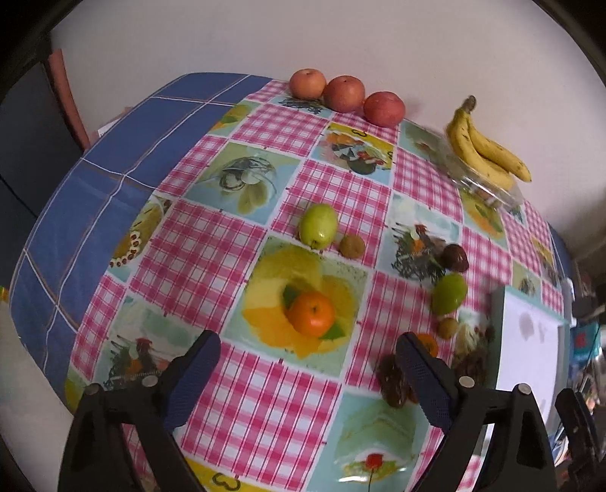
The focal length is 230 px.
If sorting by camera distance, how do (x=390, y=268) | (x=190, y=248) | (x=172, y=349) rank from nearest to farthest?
(x=172, y=349) < (x=190, y=248) < (x=390, y=268)

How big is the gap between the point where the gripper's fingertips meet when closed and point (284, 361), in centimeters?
8.4

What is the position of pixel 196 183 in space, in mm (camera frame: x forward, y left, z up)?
(255, 138, 103)

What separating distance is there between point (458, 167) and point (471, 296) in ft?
0.678

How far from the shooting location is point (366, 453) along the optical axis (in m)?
0.164

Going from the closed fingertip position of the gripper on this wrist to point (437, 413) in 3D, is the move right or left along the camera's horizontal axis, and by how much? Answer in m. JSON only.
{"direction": "right", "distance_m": 0.050}

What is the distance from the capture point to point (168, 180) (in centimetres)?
25.2

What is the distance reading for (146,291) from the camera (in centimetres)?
19.8

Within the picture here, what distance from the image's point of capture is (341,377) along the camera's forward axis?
0.636 feet

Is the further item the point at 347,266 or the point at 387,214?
the point at 387,214

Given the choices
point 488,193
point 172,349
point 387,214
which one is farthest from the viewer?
point 488,193

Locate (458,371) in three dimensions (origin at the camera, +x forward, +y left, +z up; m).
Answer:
(0.191, -0.162, -0.112)

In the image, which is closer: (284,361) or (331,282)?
(284,361)

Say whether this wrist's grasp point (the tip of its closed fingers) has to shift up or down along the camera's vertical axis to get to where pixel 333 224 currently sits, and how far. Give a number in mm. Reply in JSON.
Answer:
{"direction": "up", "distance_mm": 74}

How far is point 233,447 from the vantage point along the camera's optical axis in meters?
0.153

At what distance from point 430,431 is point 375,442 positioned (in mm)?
69

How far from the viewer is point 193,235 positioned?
22.8cm

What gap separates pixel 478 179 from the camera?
27.9 cm

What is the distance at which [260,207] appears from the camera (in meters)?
0.252

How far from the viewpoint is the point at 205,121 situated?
307 millimetres

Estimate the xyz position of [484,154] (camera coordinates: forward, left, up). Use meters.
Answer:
(0.280, -0.306, 0.194)

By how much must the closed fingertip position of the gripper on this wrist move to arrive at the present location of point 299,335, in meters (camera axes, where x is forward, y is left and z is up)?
(0.075, 0.007, -0.028)

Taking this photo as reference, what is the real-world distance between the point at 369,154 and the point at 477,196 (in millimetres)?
213

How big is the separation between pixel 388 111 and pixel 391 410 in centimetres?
43.1

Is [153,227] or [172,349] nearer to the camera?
[172,349]

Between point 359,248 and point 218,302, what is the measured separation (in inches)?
5.76

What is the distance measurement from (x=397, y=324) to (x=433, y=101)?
0.441m
